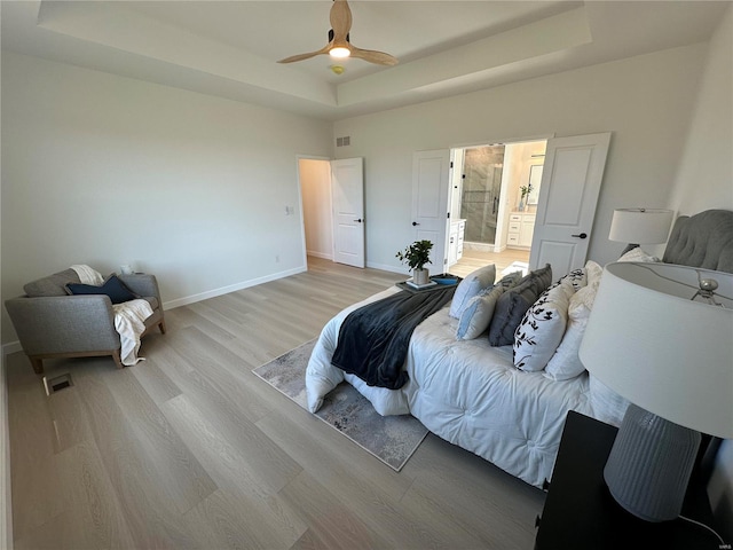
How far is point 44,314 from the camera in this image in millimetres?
2293

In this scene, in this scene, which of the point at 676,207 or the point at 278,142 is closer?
the point at 676,207

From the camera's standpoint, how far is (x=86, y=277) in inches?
112

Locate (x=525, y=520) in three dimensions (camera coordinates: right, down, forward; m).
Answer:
(0.75, 1.16, 1.37)

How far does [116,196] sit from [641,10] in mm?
5052

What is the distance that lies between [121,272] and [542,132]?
5.16 m

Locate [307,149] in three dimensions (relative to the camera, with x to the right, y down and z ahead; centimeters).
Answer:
(-104, -221, 512)

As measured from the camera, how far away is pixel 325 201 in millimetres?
6102

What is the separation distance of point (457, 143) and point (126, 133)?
162 inches

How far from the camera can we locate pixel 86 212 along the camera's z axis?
309 centimetres

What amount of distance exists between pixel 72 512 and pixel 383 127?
527 centimetres

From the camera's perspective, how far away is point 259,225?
4672 mm

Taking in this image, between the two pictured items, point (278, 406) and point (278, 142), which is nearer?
point (278, 406)

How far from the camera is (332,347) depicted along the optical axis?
2154 millimetres

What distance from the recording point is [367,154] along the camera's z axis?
17.0 feet

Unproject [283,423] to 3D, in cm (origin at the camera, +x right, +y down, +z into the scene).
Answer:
(-56, 100, 196)

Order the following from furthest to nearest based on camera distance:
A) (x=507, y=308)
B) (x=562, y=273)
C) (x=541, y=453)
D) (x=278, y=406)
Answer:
1. (x=562, y=273)
2. (x=278, y=406)
3. (x=507, y=308)
4. (x=541, y=453)

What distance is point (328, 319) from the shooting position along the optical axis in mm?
3520

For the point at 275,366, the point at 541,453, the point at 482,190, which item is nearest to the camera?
the point at 541,453

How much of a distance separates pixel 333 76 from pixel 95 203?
3.28 m

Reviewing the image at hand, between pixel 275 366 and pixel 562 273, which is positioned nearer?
pixel 275 366

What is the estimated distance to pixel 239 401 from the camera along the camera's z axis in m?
2.15

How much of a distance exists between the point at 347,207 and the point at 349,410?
4.24m
